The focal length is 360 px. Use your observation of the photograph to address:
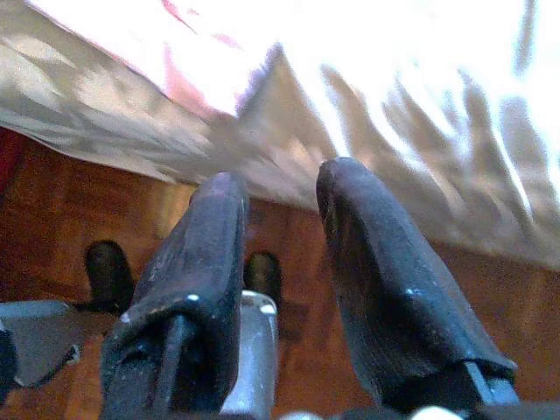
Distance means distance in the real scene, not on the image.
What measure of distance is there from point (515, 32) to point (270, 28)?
0.539ft

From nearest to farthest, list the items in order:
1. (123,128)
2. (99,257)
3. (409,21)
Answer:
(409,21), (123,128), (99,257)

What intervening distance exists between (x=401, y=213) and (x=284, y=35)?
0.20 meters

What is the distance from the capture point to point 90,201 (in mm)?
693

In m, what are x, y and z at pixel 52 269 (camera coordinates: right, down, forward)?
(-0.445, 0.122, 0.694)

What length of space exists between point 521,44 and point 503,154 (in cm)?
7.4

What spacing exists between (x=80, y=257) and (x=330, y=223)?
738 millimetres

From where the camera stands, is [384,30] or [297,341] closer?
[384,30]

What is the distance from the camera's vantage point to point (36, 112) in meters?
0.30

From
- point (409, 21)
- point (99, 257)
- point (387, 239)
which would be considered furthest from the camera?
point (99, 257)

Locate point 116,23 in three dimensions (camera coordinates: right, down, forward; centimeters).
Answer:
(-10.1, -11.8, 22.1)

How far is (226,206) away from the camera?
0.07m

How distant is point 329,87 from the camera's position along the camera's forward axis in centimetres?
24.3

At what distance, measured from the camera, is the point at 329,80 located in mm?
241

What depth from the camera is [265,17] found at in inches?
8.83

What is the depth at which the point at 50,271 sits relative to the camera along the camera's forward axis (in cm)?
69.4

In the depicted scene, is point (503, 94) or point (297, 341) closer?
point (503, 94)

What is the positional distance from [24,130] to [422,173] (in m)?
0.39

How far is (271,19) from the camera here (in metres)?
0.23

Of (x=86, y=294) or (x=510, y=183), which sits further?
(x=86, y=294)

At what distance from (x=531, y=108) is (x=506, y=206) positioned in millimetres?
73

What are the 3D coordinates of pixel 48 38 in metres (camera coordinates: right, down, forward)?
(-0.154, -0.115, 0.236)

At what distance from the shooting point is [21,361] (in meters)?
0.37
